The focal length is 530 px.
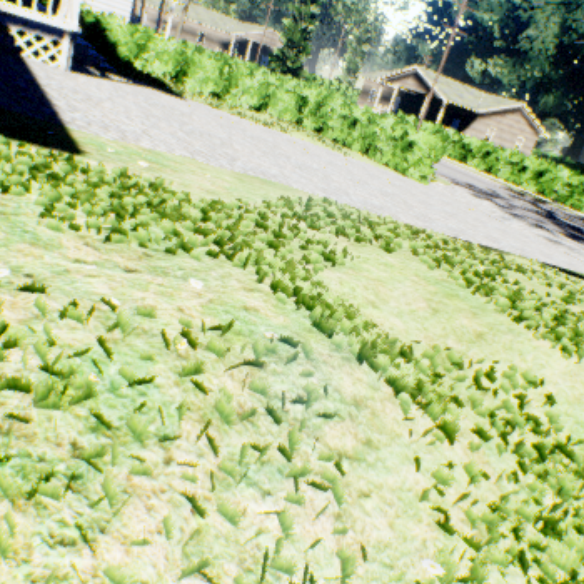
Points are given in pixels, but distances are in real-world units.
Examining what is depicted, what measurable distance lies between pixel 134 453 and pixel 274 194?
4.82 meters

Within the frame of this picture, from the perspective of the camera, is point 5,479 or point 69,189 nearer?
point 5,479

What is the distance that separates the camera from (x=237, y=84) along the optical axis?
2653cm

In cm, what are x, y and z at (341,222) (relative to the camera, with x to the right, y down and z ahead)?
(54, -75, 565)

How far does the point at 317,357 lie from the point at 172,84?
24106 millimetres

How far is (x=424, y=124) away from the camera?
4451cm

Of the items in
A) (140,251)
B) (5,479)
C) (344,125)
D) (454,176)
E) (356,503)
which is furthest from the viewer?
(454,176)

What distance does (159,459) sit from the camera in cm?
208

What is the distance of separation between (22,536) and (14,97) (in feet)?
21.3

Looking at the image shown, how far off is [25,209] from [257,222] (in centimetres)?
178

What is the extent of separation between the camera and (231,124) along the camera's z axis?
47.1 ft

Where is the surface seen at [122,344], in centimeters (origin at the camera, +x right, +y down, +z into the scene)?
(-75, 23, 243)

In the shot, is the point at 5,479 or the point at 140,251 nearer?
the point at 5,479

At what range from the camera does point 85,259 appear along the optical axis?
309cm

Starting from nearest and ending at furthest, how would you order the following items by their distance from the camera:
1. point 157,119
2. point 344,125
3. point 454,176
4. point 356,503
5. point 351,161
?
point 356,503, point 157,119, point 351,161, point 344,125, point 454,176

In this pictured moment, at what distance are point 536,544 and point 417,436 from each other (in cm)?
74

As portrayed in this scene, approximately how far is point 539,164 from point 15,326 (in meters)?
38.6

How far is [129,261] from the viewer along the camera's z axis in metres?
3.23

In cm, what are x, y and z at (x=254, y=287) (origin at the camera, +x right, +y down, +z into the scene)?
(-23, -3, 340)

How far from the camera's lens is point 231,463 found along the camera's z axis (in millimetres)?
2129

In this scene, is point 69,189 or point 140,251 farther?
point 69,189

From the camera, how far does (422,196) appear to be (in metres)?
16.7

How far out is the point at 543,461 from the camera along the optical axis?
10.3 ft
